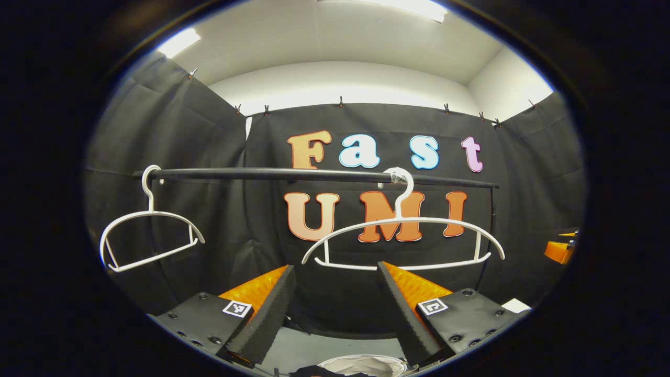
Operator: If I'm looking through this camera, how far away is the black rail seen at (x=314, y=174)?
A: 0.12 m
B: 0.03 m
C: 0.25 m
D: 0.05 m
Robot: C
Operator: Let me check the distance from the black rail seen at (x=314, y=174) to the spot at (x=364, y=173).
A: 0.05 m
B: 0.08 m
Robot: B
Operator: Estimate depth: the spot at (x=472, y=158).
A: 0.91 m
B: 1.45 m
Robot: A
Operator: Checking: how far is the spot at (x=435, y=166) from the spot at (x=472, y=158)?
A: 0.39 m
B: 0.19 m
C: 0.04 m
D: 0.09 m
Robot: A
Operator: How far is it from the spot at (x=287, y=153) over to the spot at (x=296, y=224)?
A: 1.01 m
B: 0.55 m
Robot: B
